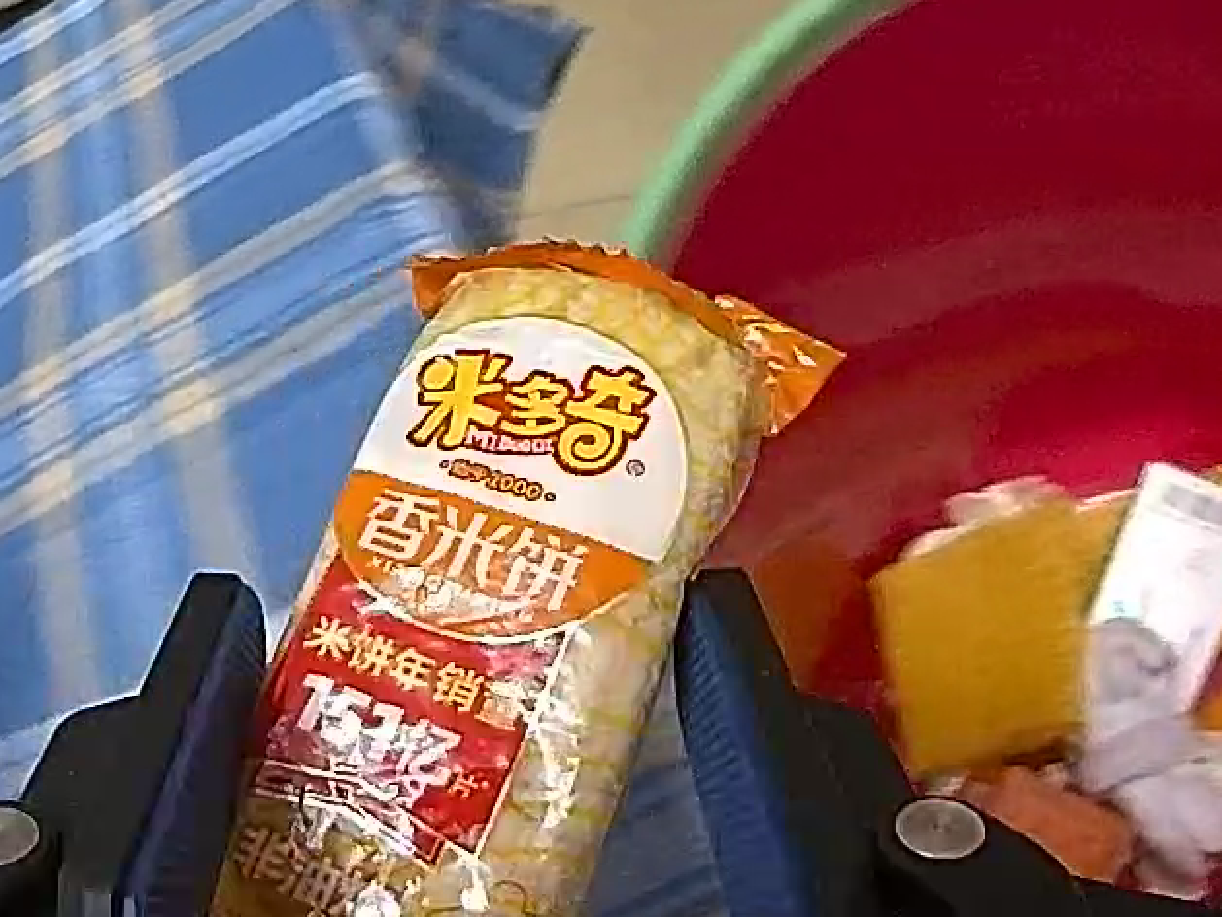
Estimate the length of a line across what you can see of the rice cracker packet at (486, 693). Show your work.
True size ≈ 3.6 cm
Edge pixels: (289, 616), (638, 753)
Apparent size = √((638 − 289)² + (753 − 616)²) = 375 px
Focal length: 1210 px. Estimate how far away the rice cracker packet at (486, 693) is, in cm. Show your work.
Depth = focal length × true size / apparent size = 1210 × 3.6 / 375 = 11.6 cm
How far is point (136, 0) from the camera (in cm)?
41.6
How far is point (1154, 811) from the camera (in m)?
0.294
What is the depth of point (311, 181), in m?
0.296
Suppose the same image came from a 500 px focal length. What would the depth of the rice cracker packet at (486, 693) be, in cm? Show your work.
Depth = focal length × true size / apparent size = 500 × 3.6 / 375 = 4.8 cm
